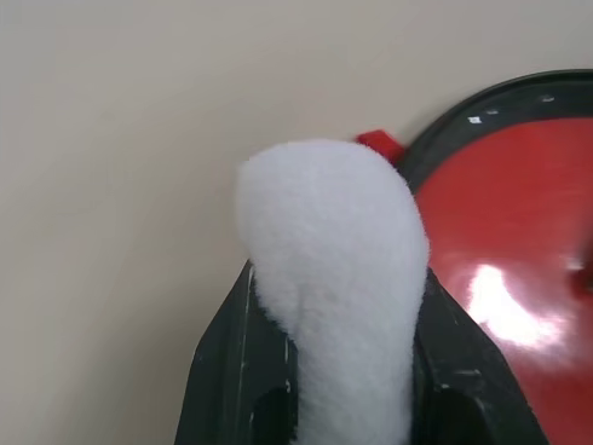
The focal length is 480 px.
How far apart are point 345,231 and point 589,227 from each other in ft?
0.422

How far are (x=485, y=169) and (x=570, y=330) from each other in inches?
2.34

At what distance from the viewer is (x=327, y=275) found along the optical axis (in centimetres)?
6.5

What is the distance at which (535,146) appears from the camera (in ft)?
0.569

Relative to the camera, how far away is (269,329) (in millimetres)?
67

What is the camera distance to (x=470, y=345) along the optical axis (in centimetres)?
6.6

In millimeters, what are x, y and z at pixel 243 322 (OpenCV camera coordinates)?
(-8, 14, 68)

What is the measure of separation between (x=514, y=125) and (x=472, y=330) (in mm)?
135

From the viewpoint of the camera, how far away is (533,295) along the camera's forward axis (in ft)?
0.492

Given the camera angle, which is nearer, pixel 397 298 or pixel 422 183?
pixel 397 298

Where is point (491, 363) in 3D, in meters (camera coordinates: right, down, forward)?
(0.026, 0.019, 0.064)

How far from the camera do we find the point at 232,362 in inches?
2.44

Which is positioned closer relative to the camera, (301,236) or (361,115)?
(301,236)

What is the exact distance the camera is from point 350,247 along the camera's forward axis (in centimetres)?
6.6

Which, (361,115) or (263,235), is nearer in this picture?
(263,235)

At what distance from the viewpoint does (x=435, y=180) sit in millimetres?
169

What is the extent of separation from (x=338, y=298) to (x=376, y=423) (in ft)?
0.055

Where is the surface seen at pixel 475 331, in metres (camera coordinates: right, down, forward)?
(0.025, 0.016, 0.068)

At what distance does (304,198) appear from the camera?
6.8 centimetres
